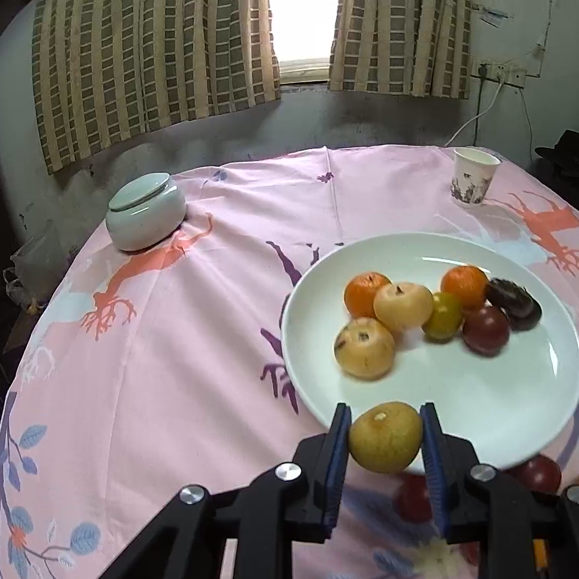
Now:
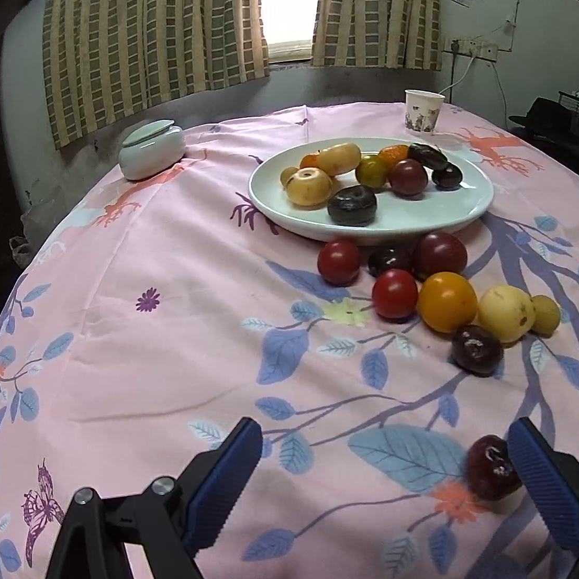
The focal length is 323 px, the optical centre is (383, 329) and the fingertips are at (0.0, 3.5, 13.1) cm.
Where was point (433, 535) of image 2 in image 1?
out of view
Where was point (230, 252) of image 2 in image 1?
[269, 451]
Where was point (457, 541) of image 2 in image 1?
out of view
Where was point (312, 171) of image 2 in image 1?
[370, 328]
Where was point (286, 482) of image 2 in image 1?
out of view
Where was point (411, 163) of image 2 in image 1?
[492, 313]
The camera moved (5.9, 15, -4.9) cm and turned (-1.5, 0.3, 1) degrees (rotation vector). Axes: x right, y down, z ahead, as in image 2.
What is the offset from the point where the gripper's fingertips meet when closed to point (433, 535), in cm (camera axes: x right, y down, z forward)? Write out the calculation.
Match in image 1: out of view, so can't triangulate
Depth by eye ≈ 11.6 cm
Right of the camera ≈ 2.1 cm
Down from the camera ≈ 8.8 cm
Offset = (right, down, depth) - fingertips = (2.1, 8.8, 11.6) - (0.0, 3.5, 13.1) = (2.1, 5.3, -1.5) cm
Between the fingers? no
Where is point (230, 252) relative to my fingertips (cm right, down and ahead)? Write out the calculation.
Match in image 1: (269, 451)
Lens distortion: too large to triangulate
Depth by eye ≈ 25.2 cm
Right of the camera ≈ -13.3 cm
Down from the camera ≈ -6.7 cm
Offset = (right, down, depth) - fingertips = (-13.3, -6.7, 25.2) - (0.0, 3.5, 13.1) = (-13.3, -10.2, 12.1) cm
Between the fingers? no
